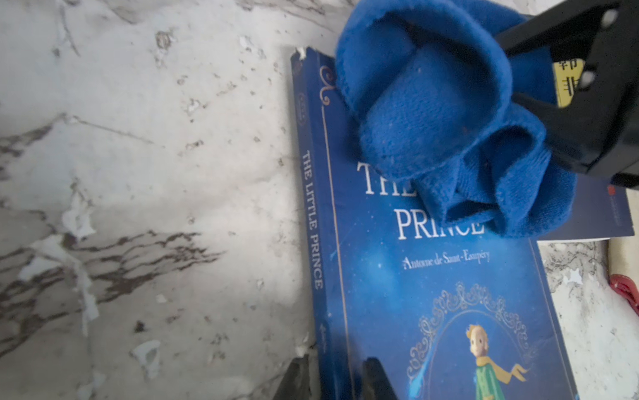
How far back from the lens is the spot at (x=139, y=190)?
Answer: The depth is 86 mm.
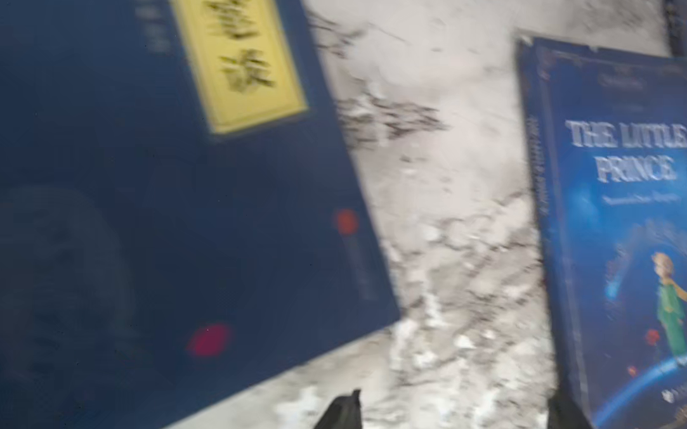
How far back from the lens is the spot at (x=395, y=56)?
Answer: The depth is 199 mm.
